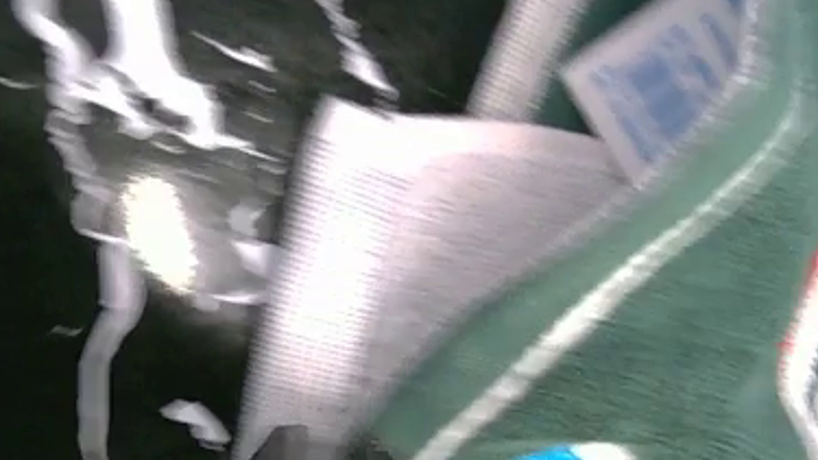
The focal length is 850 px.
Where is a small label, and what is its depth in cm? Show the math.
Position in the image: (648, 79)
Opposite edges: (592, 129), (740, 22)
Size in pixels = sqrt((740 - 592)**2 + (129 - 22)**2) = 183 px
Actual size ~ 3.6 cm
Depth = focal length * actual size / size in pixels = 850 * 3.6 / 183 = 16.7 cm
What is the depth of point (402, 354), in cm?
15.3
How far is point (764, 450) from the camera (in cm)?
18.9
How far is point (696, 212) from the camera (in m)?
0.160
